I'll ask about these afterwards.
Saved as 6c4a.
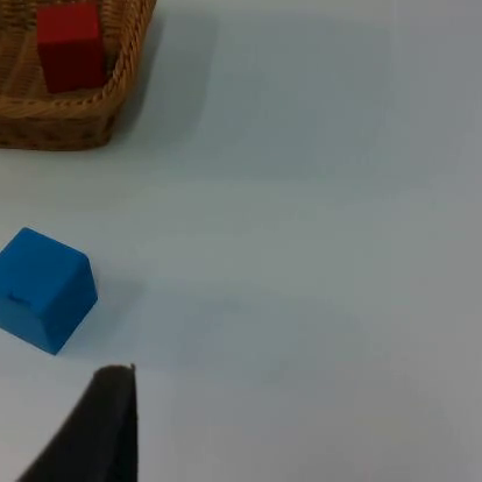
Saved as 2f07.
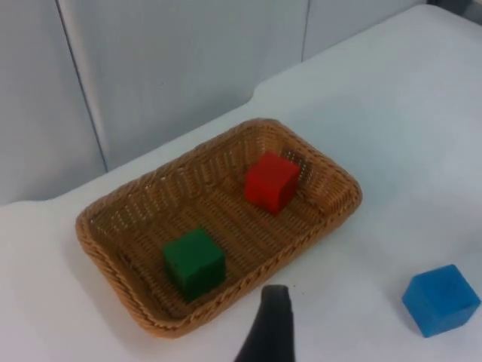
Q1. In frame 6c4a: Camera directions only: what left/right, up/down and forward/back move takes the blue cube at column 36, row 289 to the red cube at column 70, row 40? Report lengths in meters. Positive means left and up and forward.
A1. (0.00, 0.18, 0.13)

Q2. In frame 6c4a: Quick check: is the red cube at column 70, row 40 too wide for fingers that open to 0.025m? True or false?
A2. True.

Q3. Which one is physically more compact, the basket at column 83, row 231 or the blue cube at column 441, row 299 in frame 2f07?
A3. blue cube

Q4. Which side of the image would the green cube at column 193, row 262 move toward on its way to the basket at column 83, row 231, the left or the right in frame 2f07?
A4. left

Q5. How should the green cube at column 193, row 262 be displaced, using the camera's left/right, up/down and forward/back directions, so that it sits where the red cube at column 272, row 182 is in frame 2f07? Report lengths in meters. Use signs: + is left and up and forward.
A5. (-0.08, 0.08, 0.08)

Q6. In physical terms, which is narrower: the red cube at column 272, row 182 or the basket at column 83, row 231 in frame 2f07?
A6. red cube

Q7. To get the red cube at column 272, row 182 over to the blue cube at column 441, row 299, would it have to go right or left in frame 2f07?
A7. right

